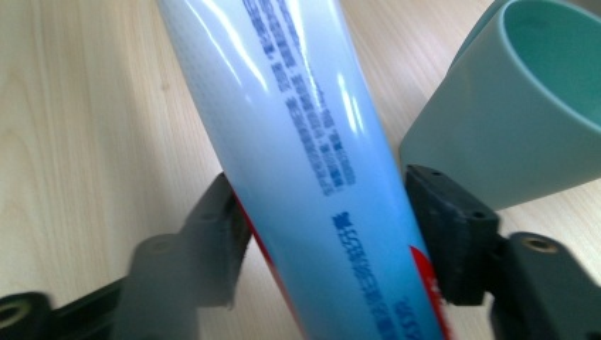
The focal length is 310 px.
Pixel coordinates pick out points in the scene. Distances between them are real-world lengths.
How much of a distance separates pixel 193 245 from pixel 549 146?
5.24 inches

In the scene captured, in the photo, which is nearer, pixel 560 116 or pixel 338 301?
pixel 338 301

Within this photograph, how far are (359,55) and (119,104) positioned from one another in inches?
7.04

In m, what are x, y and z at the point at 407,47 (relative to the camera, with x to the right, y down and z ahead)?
(0.095, -0.108, 0.272)

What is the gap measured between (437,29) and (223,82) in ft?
0.989

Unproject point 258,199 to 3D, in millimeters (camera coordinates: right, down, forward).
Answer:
(-9, 7, 71)

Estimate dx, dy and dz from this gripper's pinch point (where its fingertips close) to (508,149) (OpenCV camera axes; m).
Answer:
(0.080, -0.015, 0.018)

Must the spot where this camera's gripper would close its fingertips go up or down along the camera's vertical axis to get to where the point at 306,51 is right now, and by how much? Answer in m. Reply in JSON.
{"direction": "up", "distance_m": 0.031}

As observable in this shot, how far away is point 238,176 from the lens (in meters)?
0.072

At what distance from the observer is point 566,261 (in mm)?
59

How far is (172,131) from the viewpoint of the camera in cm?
18.2

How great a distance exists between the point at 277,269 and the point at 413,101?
205 mm

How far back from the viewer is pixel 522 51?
169 millimetres

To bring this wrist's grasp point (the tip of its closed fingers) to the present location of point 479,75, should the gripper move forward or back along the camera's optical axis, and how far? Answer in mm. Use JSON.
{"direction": "forward", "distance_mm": 20}

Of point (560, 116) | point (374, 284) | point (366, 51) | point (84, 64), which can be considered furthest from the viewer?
point (366, 51)

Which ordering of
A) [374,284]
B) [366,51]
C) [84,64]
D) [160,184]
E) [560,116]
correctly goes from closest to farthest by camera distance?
1. [374,284]
2. [560,116]
3. [160,184]
4. [84,64]
5. [366,51]

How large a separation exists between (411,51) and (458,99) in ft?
0.475

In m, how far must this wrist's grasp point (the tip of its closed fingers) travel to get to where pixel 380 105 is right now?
0.139

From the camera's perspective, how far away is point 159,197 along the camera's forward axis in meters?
0.162

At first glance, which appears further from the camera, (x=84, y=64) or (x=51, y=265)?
(x=84, y=64)

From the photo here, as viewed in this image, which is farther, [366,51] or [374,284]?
[366,51]

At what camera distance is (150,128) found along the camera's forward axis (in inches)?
7.09

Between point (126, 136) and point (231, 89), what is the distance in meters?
0.136

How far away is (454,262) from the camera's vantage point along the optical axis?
7.4cm

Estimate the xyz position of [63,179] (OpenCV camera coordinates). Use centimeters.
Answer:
(-12.0, 0.5, 15.4)

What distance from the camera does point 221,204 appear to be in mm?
79

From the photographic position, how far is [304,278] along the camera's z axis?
0.072 meters
